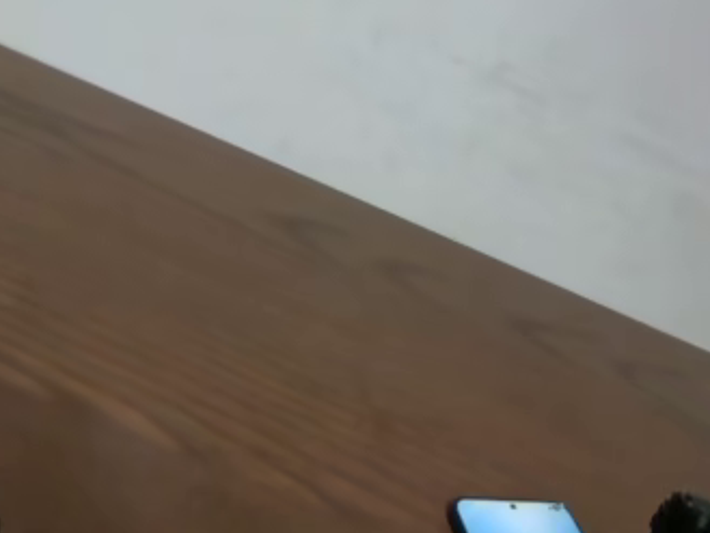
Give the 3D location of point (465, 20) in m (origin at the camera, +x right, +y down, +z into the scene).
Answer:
(0.084, -0.188, 0.547)

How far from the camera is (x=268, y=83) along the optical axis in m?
0.58

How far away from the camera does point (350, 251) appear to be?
0.54m

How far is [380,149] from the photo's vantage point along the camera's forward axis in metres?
0.60

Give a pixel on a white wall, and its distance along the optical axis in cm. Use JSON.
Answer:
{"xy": [531, 91], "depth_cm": 56.8}

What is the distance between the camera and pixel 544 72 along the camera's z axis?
0.56 m

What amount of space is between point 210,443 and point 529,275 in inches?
15.60

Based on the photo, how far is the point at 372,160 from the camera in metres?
0.60

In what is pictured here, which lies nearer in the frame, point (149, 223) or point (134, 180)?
point (149, 223)

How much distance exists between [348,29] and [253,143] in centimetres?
12.5

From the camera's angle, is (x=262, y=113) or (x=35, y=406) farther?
(x=262, y=113)

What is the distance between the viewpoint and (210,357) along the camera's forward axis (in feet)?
1.22

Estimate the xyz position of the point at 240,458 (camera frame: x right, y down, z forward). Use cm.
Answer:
(-5.4, 9.0, 32.3)

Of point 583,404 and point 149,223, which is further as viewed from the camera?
point 583,404

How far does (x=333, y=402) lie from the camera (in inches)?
15.06

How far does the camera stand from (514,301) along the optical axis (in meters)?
0.58

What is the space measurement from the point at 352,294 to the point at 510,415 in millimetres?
131

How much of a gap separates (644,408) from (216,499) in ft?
1.16
